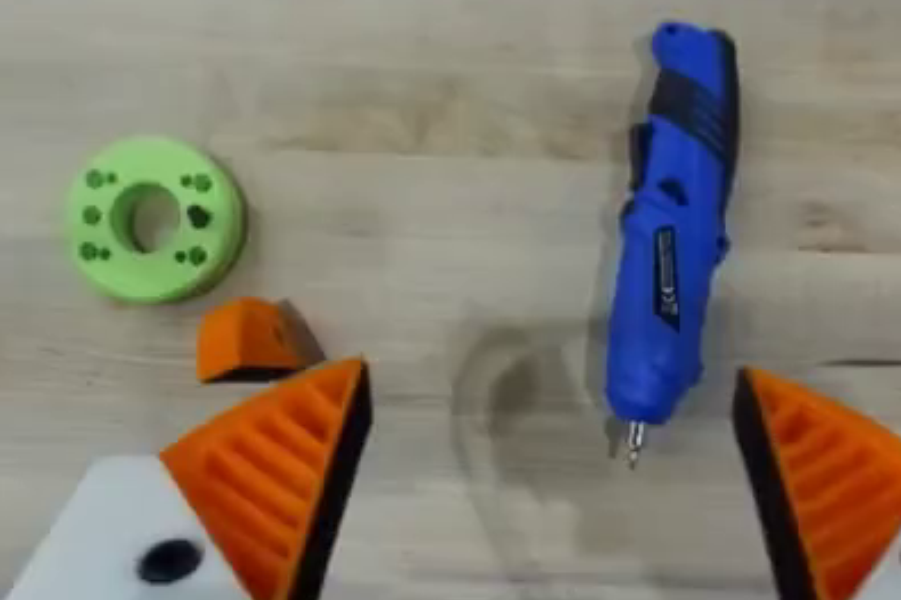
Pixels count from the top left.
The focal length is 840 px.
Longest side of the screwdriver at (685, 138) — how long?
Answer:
about 19.9 centimetres
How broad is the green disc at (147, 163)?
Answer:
about 9.1 centimetres
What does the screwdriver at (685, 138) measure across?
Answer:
about 5.1 centimetres
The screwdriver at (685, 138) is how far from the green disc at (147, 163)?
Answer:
about 27.9 centimetres
